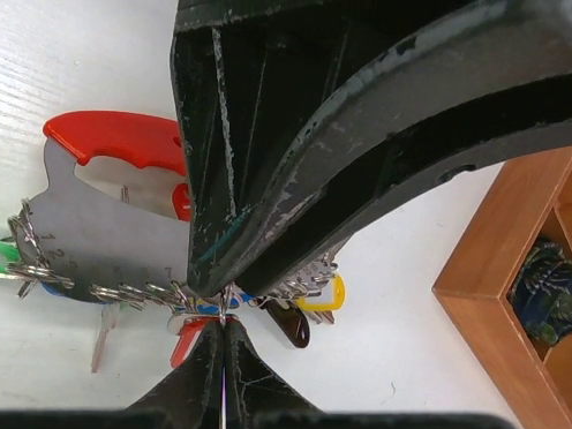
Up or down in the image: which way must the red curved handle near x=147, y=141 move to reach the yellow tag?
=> Down.
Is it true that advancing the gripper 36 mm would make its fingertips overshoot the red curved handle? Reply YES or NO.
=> NO.
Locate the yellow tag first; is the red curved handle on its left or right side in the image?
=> Left.
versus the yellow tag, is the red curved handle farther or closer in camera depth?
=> Closer.
